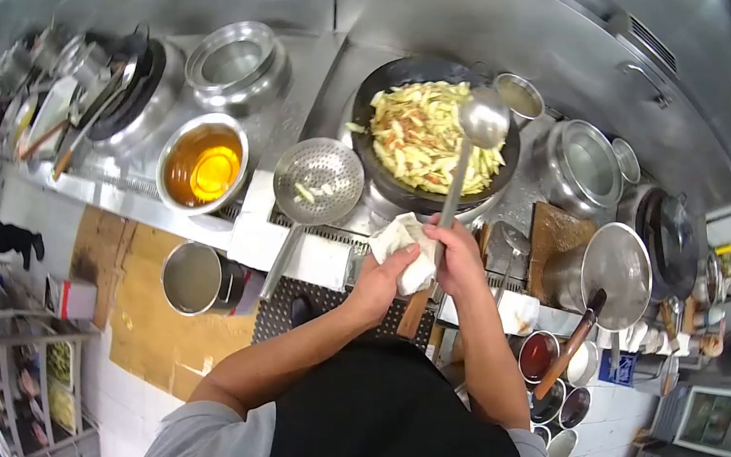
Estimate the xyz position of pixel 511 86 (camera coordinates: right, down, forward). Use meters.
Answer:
(0.514, -0.518, 0.888)

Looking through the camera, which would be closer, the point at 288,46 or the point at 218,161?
the point at 218,161

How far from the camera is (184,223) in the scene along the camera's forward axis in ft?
2.348

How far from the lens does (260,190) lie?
30.38 inches

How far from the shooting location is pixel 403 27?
3.117 feet

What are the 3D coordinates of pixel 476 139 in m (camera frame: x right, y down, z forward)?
(0.223, -0.183, 0.558)

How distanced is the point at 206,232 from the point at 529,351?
982 millimetres

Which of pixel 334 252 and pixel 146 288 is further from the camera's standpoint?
pixel 146 288

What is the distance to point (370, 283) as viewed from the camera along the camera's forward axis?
398 millimetres

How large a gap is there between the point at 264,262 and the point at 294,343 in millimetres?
392

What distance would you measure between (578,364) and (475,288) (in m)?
0.692

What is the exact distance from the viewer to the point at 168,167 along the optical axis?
725 millimetres

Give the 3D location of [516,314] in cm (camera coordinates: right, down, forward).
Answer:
(43.2, 24.0, 74.8)

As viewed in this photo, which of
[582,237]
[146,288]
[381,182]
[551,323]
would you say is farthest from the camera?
[146,288]

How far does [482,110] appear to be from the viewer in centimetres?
56.0

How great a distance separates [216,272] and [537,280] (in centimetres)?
114.9

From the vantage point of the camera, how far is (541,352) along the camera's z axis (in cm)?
74.0

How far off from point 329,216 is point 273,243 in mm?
167

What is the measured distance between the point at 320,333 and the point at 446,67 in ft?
2.734

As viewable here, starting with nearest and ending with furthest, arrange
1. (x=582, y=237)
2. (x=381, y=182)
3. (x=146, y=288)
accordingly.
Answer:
(x=381, y=182) < (x=582, y=237) < (x=146, y=288)

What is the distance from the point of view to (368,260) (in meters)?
0.434

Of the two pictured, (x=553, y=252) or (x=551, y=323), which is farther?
(x=553, y=252)

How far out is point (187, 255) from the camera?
976 millimetres
